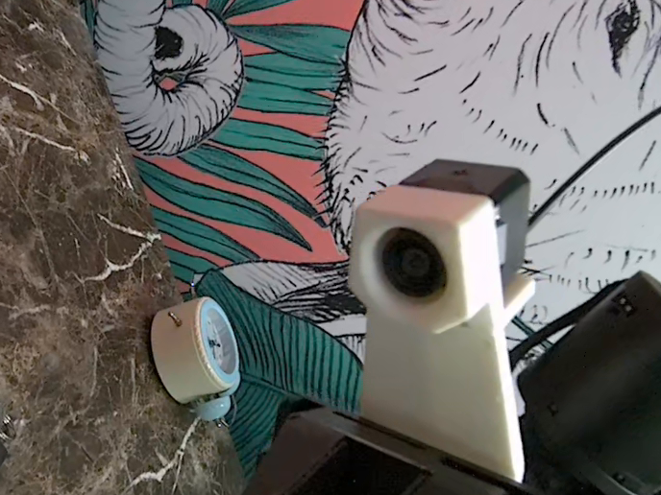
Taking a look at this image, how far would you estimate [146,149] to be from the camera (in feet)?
2.477

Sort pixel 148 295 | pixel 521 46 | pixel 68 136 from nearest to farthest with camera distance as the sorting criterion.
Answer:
1. pixel 68 136
2. pixel 148 295
3. pixel 521 46

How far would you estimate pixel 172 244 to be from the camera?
757mm

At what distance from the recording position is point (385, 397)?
0.709ft

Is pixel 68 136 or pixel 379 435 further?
pixel 68 136

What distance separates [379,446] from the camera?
0.198 m

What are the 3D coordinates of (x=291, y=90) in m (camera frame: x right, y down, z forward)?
(-0.051, -0.162, 0.723)

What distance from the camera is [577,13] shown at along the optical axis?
67.1cm

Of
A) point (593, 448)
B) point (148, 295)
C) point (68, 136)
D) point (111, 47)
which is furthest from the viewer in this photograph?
point (111, 47)

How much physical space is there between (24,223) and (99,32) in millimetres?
392

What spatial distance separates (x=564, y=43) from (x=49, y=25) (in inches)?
19.43

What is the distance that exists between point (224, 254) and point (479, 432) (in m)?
0.567

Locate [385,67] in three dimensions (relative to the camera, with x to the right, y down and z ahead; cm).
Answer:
(4.8, -17.6, 70.4)

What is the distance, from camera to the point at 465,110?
69.1 centimetres

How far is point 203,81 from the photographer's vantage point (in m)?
0.741

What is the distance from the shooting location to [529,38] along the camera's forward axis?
0.679 metres

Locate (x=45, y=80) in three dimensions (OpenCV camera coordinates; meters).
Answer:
(-0.260, -0.143, 0.549)

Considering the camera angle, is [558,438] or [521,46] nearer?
[558,438]

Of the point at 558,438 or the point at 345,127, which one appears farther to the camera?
the point at 345,127

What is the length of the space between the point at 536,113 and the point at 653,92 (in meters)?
0.095

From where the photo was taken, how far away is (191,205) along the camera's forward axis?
0.747 metres

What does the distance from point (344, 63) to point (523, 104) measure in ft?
0.590

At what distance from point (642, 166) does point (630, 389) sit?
1.547 feet
